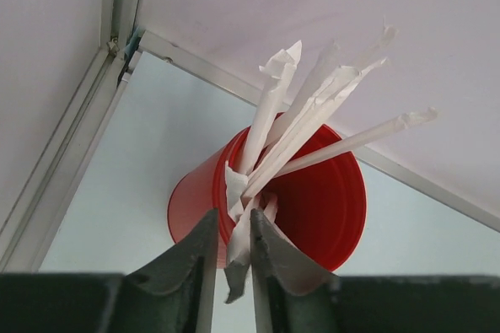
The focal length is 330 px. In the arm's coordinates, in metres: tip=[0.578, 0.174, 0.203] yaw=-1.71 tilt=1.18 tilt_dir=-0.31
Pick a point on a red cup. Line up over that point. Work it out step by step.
Red cup: pixel (322, 197)
Spot straight below the gripper: (162, 243)
Gap right in the picture ≈ 0.104 m
Gap up in the picture ≈ 0.031 m
Picture right, in the arm's axes = (cos(yaw), sin(yaw)) = (cos(-1.71), sin(-1.71)) = (-0.139, -0.990)
Picture up, in the arm's axes = (-sin(yaw), cos(yaw)) = (0.990, -0.139)
Move = gap right × picture right + gap up × picture up = 0.104 × (-0.139, -0.990) + 0.031 × (0.990, -0.139) = (0.016, -0.107) m
Goal = tip + move = (0.578, 0.174) + (0.016, -0.107) = (0.594, 0.067) m
Length of the move = √(0.016² + (-0.107)²) = 0.108 m
Lined up already (within 0.02 m)? 0.108 ≥ 0.02, so no
